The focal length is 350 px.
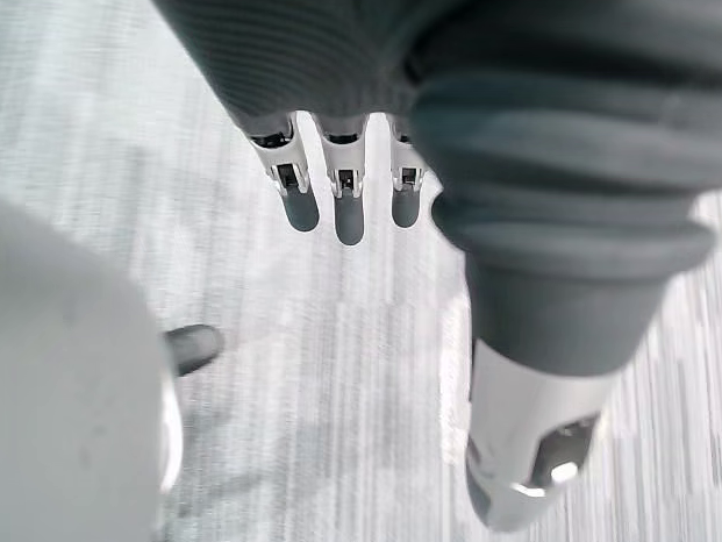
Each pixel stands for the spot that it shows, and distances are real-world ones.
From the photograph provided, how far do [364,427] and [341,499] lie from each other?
110 millimetres

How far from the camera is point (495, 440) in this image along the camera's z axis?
2.38 inches

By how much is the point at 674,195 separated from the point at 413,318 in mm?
561

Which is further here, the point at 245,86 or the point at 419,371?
the point at 419,371

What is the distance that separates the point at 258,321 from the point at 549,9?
0.541 meters

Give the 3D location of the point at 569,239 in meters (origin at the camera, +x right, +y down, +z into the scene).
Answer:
(0.031, -0.005, 0.051)

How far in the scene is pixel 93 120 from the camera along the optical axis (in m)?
0.527

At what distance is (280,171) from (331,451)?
0.514 meters

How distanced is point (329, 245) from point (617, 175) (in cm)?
54.3

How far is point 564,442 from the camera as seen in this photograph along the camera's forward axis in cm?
5.4

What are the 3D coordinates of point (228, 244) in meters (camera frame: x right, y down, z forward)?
(-0.203, -0.040, 0.547)

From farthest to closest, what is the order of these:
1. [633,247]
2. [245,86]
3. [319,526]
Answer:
[319,526] → [245,86] → [633,247]

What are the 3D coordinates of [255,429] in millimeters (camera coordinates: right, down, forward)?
(-158, 237, 523)

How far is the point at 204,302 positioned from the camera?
529 millimetres

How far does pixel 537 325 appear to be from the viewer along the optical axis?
0.049m

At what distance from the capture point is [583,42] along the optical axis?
4.6 centimetres

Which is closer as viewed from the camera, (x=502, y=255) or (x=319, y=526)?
(x=502, y=255)

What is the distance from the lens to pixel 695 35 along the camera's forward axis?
4.3cm

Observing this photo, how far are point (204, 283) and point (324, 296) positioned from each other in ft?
0.597

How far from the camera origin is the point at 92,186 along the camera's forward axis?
514 millimetres

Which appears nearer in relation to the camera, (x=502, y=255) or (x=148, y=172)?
(x=502, y=255)

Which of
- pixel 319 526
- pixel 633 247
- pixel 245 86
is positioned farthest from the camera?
pixel 319 526

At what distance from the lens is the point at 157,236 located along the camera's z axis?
0.524 meters
